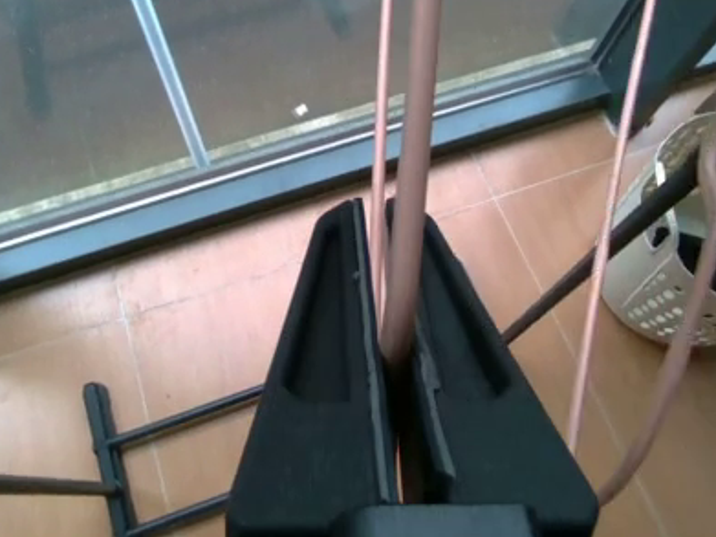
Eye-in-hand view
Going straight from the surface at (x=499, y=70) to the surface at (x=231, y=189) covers 61 centimetres.
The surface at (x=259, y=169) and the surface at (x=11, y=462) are 70 centimetres apart.
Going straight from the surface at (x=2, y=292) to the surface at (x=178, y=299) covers 34 centimetres.
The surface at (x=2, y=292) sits 112 centimetres from the camera.
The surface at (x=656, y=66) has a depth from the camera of 120 centimetres.
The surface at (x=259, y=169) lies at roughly 120 centimetres from the camera.
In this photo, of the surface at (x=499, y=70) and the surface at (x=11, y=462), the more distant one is the surface at (x=499, y=70).
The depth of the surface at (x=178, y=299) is 115 centimetres.
